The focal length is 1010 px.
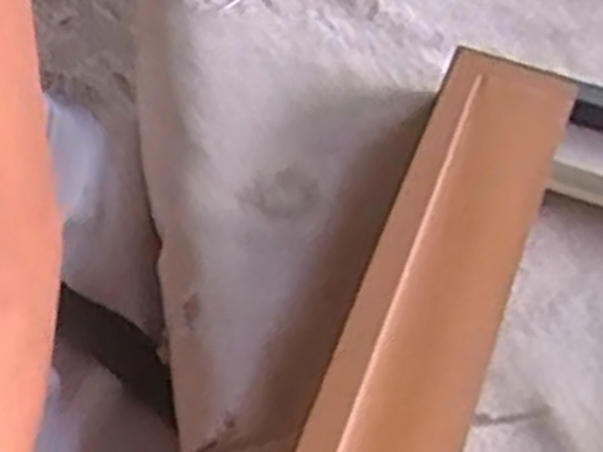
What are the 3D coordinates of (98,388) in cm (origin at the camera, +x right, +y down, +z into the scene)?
(-8.3, 6.6, 41.5)

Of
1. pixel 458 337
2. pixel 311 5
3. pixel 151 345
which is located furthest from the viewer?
pixel 311 5

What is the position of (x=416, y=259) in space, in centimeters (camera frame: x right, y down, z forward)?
(4.1, 1.2, 38.7)

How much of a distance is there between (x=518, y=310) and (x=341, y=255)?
68 mm

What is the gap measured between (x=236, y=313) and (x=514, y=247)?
0.104 meters

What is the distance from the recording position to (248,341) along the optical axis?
382 mm

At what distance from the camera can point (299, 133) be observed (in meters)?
0.443

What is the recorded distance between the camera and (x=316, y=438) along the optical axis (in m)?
0.345

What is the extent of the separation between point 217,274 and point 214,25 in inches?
5.55

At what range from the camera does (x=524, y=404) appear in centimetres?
38.2

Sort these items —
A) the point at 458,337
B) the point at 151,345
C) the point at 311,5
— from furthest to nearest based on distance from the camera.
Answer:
the point at 311,5, the point at 151,345, the point at 458,337

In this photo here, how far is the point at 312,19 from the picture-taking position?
48.7 centimetres

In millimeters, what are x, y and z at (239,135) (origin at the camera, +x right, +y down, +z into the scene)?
(-27, -39, 439)

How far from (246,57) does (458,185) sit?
0.405ft

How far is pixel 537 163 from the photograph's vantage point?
41.5cm

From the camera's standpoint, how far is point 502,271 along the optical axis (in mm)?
379

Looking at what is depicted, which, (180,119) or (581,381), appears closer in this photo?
(581,381)

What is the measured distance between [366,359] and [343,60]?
0.553 feet

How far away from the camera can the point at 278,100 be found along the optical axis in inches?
17.96

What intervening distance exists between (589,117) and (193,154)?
0.164m

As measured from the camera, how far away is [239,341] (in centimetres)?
38.2

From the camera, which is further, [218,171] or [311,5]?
[311,5]

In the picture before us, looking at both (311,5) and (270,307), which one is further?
(311,5)
